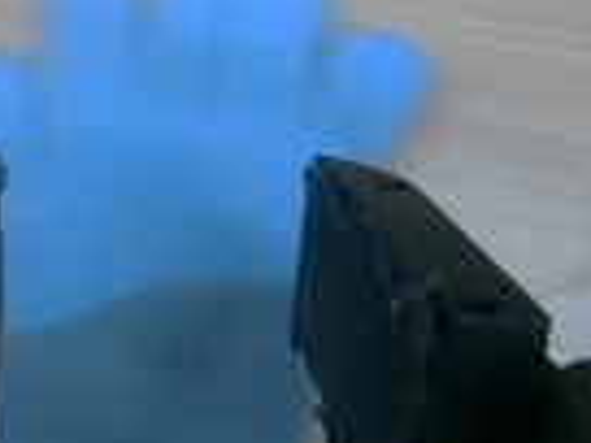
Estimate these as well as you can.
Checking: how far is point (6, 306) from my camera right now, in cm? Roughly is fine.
It's about 16 centimeters away.
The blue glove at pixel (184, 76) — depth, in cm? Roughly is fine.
About 17 centimeters from the camera.
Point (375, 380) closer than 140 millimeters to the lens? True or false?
True
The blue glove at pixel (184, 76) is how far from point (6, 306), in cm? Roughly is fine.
roughly 5 centimeters
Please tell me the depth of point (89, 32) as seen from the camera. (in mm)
176 millimeters, roughly.
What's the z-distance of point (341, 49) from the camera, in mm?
I'd say 187 millimeters.
